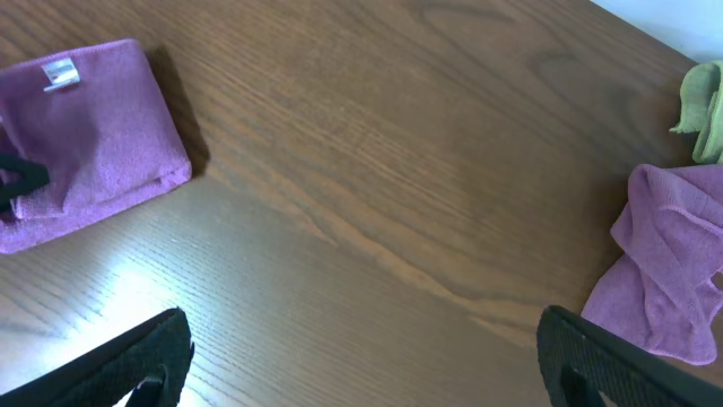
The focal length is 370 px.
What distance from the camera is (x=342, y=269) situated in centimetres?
33.6

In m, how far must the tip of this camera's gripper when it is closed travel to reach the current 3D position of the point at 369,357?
0.259

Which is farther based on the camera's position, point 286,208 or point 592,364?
point 286,208

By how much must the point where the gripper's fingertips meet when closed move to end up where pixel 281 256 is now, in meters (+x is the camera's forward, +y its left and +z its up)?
(0.238, 0.069, -0.014)

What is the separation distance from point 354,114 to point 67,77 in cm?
23.7

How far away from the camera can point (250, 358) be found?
322 mm

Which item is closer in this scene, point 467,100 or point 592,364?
point 592,364

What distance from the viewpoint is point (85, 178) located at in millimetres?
288

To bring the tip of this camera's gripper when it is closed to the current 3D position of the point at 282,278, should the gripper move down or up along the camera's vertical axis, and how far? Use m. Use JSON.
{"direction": "down", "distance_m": 0.035}

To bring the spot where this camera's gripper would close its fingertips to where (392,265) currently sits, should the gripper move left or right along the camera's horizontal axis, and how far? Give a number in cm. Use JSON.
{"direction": "right", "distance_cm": 3.2}

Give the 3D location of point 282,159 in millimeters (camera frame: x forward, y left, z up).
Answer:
(340, 70, 39)

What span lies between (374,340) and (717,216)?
0.320 m

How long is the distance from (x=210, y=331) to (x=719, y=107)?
50.9 centimetres

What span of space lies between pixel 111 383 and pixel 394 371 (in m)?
0.301

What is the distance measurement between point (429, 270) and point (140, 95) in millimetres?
294

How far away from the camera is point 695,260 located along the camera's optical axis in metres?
0.323

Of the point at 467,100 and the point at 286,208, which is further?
the point at 467,100

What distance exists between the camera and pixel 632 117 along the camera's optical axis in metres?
0.372

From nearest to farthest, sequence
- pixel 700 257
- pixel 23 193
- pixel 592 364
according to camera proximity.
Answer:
pixel 592 364
pixel 23 193
pixel 700 257

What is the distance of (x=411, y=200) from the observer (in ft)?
1.137

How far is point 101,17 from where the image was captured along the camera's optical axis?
1.111 feet

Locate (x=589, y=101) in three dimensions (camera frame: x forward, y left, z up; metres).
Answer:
(0.370, -0.235, 0.102)

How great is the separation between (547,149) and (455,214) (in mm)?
115

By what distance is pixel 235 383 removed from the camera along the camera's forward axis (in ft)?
1.049

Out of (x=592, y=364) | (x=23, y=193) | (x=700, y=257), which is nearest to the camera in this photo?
(x=592, y=364)

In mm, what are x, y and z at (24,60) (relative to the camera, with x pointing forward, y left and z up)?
(329, 302, 128)

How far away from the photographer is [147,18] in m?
0.342
